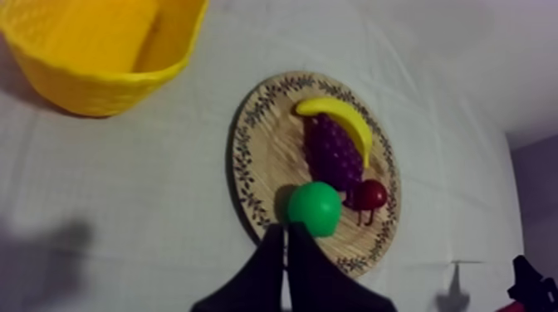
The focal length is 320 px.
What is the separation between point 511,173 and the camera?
1103mm

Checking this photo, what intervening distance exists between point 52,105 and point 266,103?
0.279 meters

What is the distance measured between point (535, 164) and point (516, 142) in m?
0.150

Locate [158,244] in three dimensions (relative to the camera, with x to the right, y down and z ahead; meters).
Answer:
(-0.128, 0.091, 0.316)

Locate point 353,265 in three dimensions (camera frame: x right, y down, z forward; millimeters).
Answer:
(109, 155, 442)

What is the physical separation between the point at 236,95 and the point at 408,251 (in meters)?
0.413

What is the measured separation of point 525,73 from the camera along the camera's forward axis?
0.805m

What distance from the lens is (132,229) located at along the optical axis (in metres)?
0.305

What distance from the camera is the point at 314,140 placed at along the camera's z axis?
457 millimetres

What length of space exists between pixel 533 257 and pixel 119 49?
1.597 metres

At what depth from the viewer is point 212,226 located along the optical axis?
1.172 ft

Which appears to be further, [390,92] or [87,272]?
[390,92]

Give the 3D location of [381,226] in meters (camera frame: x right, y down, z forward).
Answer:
(0.169, 0.110, 0.502)

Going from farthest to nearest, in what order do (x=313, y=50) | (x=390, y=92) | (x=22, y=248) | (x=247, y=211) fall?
1. (x=390, y=92)
2. (x=313, y=50)
3. (x=247, y=211)
4. (x=22, y=248)

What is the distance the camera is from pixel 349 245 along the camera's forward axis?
455 mm

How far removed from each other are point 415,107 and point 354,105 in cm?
24.3

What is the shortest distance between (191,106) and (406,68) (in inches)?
22.48

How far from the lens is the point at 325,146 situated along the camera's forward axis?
0.439 m

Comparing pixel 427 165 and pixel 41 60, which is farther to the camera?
pixel 427 165

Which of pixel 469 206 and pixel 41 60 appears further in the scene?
pixel 469 206

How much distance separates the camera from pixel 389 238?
0.500 meters

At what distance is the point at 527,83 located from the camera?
84.3 centimetres

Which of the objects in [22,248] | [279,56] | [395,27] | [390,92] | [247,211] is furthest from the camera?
[395,27]
